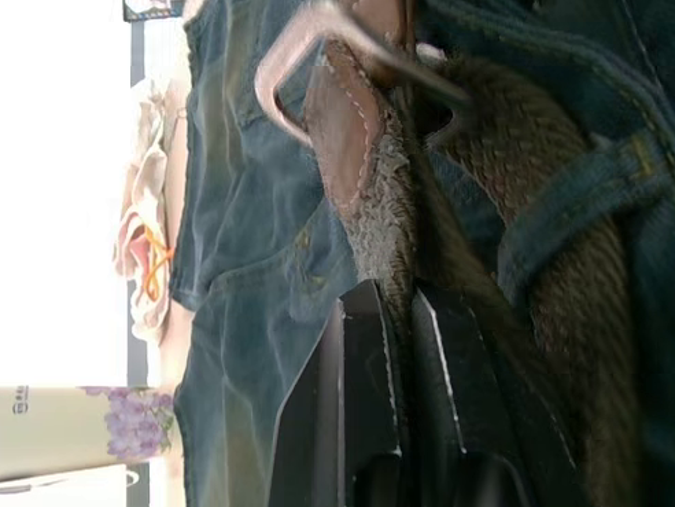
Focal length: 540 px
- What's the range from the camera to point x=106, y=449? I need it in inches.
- about 17.5 in
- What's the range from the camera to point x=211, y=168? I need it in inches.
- about 15.8 in
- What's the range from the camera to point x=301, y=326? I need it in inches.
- about 9.7 in
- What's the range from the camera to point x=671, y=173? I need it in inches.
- about 3.5 in
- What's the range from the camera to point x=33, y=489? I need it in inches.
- about 17.6 in
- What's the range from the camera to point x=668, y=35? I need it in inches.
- about 3.7 in
